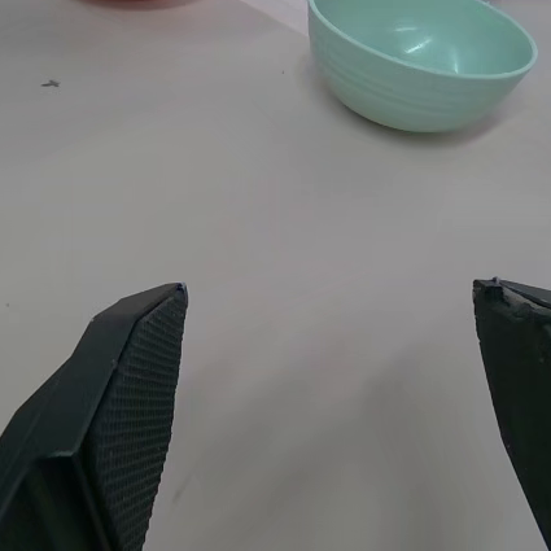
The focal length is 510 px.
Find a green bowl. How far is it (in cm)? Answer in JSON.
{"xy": [414, 52], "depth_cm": 33.8}
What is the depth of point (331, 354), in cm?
17.6
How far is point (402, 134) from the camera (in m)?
0.29
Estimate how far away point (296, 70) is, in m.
0.33
